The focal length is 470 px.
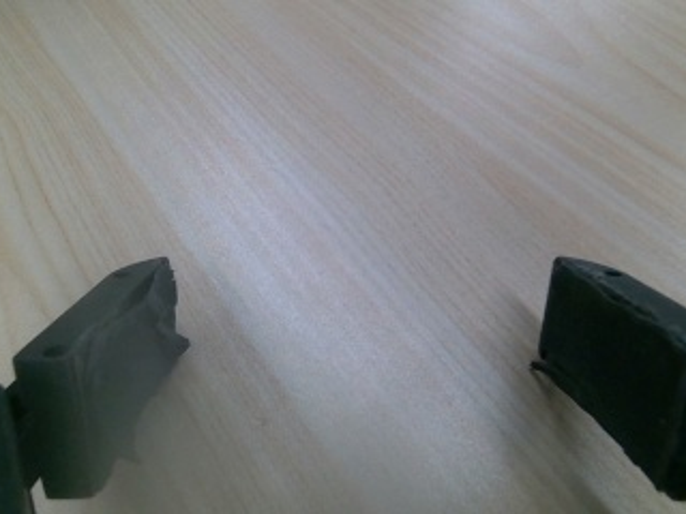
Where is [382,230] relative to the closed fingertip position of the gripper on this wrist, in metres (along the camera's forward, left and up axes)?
(0.008, -0.008, 0.013)

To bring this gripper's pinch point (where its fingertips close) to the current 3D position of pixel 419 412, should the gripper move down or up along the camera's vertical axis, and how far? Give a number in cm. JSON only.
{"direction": "down", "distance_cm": 2.6}

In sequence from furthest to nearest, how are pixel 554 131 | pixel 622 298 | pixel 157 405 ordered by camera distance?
1. pixel 554 131
2. pixel 157 405
3. pixel 622 298

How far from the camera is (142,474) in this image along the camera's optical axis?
9.1 cm

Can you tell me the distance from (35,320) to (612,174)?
0.154 metres

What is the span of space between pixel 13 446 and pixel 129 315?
0.025m

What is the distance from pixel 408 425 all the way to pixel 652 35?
0.155 meters

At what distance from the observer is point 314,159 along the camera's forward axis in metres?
0.131

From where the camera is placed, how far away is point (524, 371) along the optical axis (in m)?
0.105

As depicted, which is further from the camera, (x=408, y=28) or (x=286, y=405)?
(x=408, y=28)

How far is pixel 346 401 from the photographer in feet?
0.327

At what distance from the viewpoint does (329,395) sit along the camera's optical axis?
100mm

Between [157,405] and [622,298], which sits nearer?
[622,298]

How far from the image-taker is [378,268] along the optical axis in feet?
0.379

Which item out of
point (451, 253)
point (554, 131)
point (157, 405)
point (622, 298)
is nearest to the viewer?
point (622, 298)

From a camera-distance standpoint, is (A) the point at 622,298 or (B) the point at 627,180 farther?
(B) the point at 627,180

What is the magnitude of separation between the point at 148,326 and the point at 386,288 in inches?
2.21

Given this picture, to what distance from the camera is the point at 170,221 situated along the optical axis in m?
0.119

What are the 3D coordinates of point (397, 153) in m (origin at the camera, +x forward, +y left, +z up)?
(0.133, -0.015, 0.029)

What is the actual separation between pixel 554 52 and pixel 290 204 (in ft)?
0.341

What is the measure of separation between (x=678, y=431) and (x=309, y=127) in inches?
4.30

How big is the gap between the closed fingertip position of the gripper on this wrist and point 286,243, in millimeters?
20

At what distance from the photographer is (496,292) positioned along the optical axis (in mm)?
114

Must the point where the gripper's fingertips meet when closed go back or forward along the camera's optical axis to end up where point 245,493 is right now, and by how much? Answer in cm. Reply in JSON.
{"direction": "back", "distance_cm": 2.3}

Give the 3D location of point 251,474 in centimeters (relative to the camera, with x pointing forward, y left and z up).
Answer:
(9.2, 1.8, -4.3)

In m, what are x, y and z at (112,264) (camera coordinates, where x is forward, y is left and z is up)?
(0.113, 0.057, -0.002)

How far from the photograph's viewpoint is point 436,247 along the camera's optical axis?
11.9 cm
